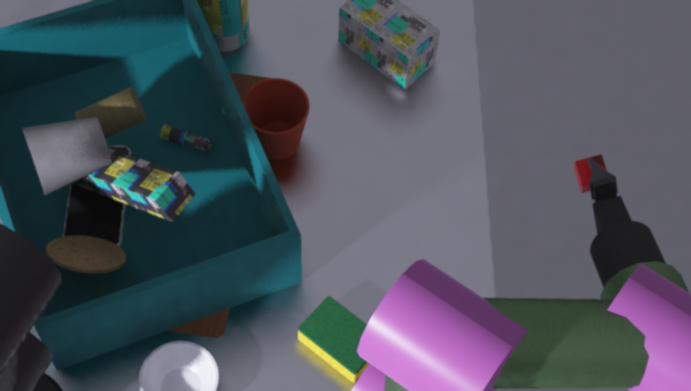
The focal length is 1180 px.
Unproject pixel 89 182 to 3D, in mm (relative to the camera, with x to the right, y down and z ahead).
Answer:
(-306, -15, 1404)

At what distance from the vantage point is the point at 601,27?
2.683m

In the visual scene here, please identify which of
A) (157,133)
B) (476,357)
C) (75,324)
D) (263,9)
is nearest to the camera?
(476,357)

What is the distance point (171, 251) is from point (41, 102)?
0.280m

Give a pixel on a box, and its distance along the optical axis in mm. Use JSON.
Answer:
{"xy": [389, 38], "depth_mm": 1497}

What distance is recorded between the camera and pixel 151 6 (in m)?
1.493

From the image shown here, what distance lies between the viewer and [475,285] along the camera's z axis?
4.619 feet

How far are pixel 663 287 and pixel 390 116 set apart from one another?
52.9 centimetres

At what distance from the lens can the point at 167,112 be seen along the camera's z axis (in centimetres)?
151.5

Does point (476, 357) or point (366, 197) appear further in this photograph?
point (366, 197)

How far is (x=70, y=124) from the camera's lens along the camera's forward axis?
1.339 meters

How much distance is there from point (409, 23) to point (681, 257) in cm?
112.6

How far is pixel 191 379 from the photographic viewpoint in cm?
133.6

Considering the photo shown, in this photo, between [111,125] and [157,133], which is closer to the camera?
[111,125]

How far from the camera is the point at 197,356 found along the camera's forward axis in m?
1.335

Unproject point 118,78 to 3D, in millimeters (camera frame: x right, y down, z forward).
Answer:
(-297, -153, 1540)

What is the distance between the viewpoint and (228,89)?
1394 millimetres

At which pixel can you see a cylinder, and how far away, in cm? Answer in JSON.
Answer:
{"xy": [116, 112], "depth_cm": 138.5}

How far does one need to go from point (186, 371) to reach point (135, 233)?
7.53 inches
